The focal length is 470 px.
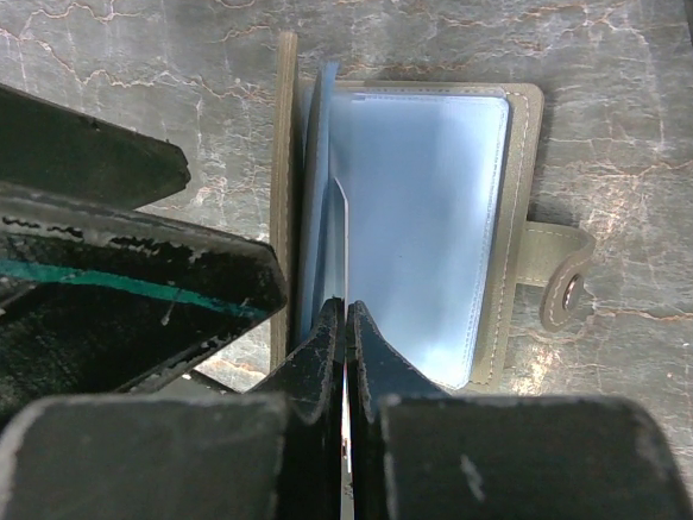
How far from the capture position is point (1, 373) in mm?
62

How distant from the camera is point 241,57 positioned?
17.4cm

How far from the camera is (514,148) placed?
5.60 inches

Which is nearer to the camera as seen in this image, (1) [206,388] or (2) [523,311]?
(2) [523,311]

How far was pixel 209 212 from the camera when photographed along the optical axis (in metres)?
0.197

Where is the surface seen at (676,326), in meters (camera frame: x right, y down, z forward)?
(0.105, 0.021, 0.146)

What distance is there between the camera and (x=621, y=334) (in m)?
0.152

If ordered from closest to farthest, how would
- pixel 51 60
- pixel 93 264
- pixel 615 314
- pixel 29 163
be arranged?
pixel 93 264 < pixel 29 163 < pixel 615 314 < pixel 51 60

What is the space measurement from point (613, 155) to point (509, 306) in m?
0.057

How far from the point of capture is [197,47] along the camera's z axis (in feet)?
0.587

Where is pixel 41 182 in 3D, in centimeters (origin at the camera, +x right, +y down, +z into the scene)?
(-8.3, -2.1, 12.6)

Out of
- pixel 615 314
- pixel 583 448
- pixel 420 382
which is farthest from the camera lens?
pixel 615 314

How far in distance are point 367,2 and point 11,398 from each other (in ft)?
0.482

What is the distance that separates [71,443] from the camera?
32 millimetres

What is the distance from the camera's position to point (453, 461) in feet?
0.103

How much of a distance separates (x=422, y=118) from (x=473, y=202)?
3.2cm

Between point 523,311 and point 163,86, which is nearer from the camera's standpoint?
point 523,311

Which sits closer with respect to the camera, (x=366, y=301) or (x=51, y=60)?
(x=366, y=301)

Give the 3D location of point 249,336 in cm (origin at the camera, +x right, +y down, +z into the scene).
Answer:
(-4.3, 3.4, 20.8)

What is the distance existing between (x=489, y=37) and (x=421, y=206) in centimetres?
5.6

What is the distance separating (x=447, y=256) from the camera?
15.5 centimetres

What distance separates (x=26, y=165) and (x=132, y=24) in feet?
0.310

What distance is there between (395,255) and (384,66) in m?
0.064
